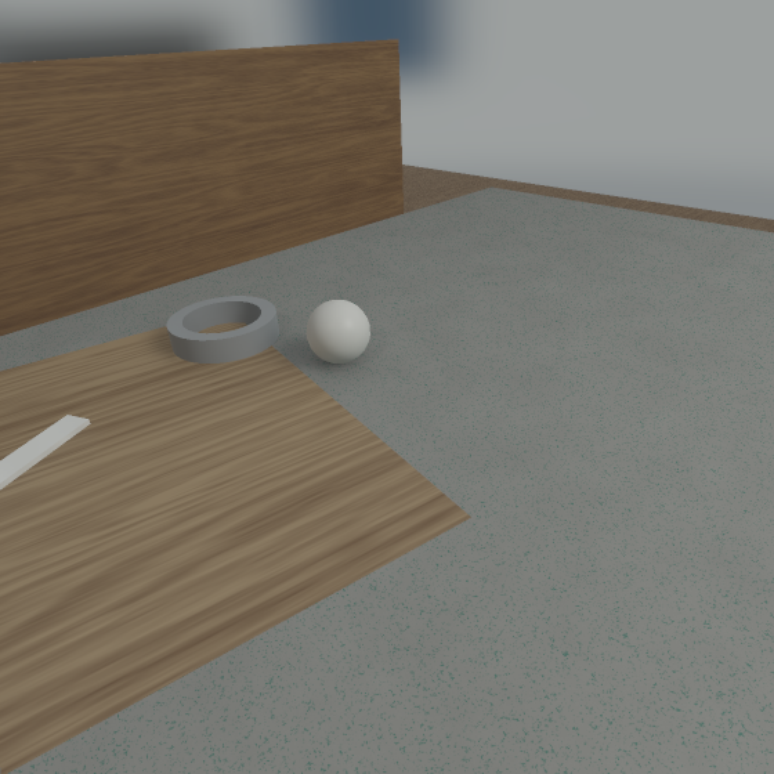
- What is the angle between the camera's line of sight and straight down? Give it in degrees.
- 59°
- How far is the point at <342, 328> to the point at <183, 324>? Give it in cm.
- 17.8 cm
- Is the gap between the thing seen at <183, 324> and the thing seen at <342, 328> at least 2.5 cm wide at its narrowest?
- yes
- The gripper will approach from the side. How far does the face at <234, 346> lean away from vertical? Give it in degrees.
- 0°
